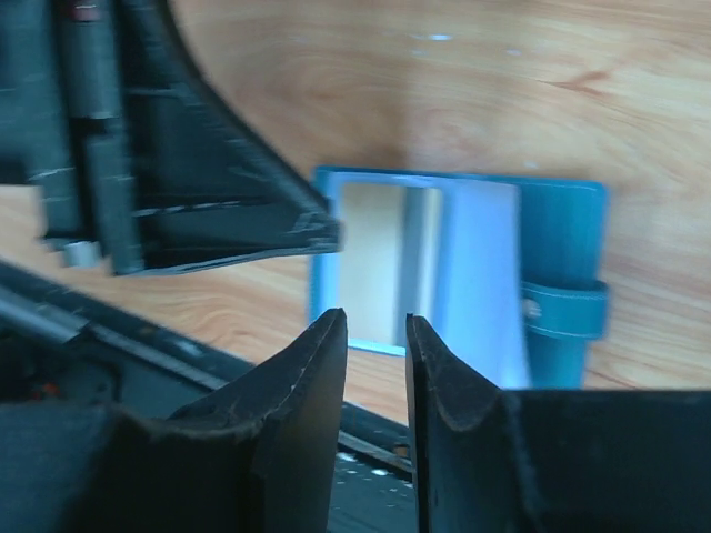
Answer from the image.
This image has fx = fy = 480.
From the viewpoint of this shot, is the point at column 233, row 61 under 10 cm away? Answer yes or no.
No.

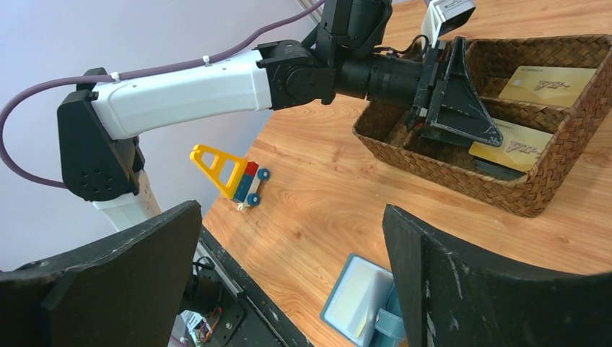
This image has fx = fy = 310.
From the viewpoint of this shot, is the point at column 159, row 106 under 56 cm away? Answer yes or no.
Yes.

